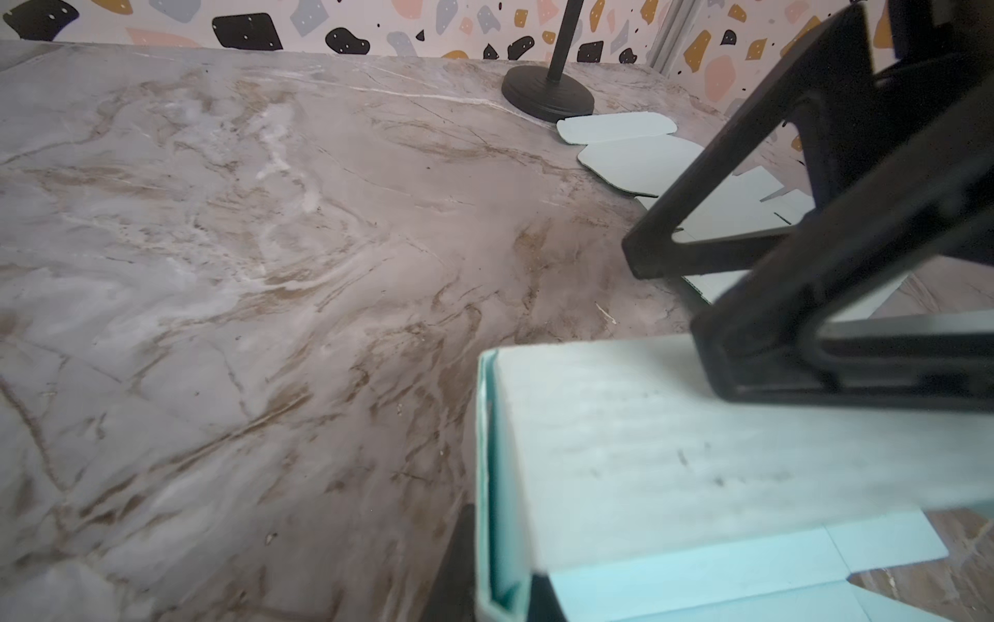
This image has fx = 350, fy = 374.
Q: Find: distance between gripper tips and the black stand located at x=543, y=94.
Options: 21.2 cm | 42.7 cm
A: 42.7 cm
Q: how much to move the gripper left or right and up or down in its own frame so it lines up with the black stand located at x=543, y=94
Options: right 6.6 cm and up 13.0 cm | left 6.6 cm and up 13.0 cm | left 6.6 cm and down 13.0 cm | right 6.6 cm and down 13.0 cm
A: right 6.6 cm and up 13.0 cm
